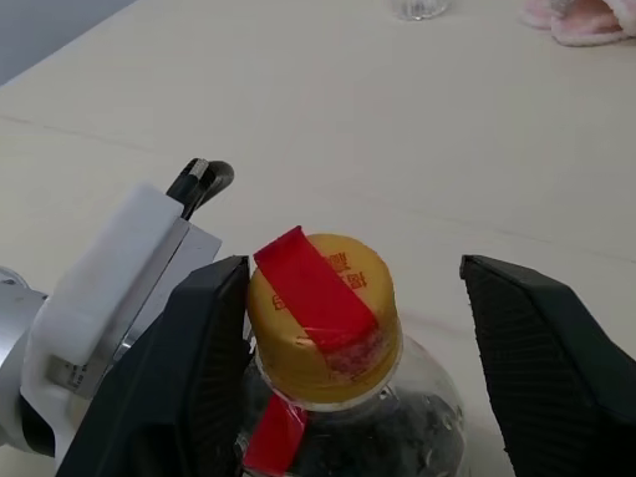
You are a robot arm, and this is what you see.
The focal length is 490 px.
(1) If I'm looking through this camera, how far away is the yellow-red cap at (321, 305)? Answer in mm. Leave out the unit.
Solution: 89
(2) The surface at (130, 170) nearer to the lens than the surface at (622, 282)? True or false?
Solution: False.
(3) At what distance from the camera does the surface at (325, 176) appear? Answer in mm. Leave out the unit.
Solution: 375
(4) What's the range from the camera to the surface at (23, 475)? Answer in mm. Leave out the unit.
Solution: 259
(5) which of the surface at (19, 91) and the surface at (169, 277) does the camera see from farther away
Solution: surface at (19, 91)
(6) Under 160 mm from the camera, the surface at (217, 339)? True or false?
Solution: True.
